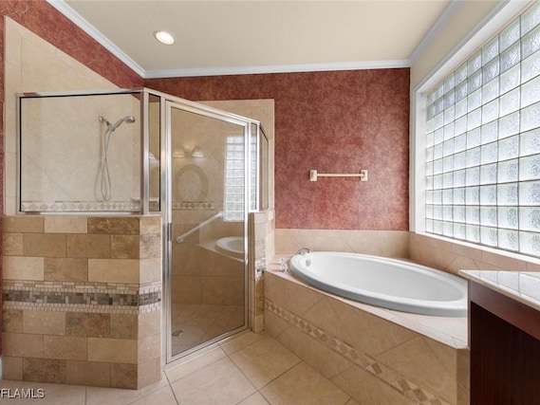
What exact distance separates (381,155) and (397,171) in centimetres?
22

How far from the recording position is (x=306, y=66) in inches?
87.0

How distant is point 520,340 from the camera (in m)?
0.68

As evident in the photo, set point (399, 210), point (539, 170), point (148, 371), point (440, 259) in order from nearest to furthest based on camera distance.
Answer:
1. point (539, 170)
2. point (148, 371)
3. point (440, 259)
4. point (399, 210)

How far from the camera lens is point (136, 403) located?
1.21 metres

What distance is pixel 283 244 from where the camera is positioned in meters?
2.31

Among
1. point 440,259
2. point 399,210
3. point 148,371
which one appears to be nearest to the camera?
point 148,371

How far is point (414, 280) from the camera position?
1.68 m

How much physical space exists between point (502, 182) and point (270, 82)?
204 cm

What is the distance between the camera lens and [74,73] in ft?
5.75

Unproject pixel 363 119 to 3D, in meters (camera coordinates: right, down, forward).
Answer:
(0.92, -0.81, 2.17)

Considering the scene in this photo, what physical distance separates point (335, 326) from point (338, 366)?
21 centimetres

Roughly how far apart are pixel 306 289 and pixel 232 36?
2.01 metres

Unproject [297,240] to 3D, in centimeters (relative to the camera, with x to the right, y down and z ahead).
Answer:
(29, 39, 229)

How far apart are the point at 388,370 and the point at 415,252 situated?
1.28 m

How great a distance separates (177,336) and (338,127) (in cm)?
218

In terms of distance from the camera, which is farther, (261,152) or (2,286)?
(261,152)

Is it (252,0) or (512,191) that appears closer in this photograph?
(512,191)

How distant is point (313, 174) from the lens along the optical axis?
2.23m

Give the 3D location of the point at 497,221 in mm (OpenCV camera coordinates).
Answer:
(1383, 116, 1292)

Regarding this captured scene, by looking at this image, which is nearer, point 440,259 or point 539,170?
point 539,170

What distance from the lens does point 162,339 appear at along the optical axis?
143cm

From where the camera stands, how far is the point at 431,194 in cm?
193
